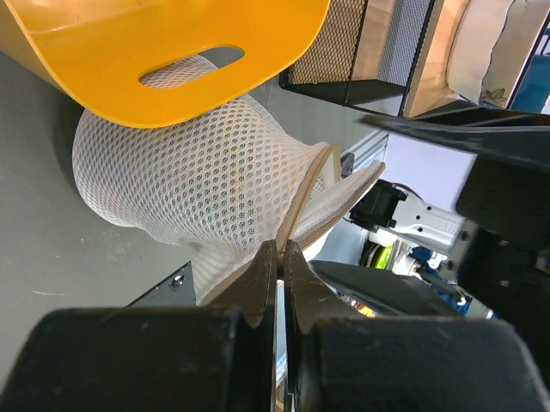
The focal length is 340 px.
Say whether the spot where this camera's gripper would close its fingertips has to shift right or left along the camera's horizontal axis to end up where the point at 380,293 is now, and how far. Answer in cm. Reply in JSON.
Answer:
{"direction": "right", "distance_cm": 5.0}

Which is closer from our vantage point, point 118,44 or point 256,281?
point 256,281

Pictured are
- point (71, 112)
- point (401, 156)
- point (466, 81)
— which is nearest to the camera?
point (71, 112)

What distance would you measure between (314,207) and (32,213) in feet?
0.691

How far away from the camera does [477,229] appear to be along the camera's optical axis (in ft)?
0.618

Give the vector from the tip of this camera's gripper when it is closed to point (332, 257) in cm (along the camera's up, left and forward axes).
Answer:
(-11.2, -13.3, 70.6)

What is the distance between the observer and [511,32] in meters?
0.339

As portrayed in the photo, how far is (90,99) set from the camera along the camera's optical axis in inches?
6.50

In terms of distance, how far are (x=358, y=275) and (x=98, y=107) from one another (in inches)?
6.12

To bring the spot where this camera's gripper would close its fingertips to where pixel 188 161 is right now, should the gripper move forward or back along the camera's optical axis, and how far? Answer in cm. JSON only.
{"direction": "forward", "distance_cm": 4.1}

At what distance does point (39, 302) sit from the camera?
0.893 ft

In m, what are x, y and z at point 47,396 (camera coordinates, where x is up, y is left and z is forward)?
(-0.017, 0.021, 0.030)

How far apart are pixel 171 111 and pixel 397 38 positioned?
24.15 inches

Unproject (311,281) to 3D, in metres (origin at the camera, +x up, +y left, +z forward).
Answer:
(-0.021, -0.009, 0.097)

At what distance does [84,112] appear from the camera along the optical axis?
0.746 ft

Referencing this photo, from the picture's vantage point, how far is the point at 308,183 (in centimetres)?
17.3

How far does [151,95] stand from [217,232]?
8.7cm

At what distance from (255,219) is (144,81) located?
0.386 ft

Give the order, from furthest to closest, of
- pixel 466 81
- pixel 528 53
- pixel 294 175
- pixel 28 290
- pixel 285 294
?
1. pixel 466 81
2. pixel 528 53
3. pixel 28 290
4. pixel 294 175
5. pixel 285 294

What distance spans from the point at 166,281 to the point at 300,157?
27.0 cm

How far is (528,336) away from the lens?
0.494 feet

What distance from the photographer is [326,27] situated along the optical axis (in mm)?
420

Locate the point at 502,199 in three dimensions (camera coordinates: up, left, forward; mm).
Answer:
(4, -114, 171)

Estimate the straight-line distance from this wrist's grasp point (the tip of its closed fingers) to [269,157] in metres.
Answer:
0.059

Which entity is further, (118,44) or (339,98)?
(339,98)

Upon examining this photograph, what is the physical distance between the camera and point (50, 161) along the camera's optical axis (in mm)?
240
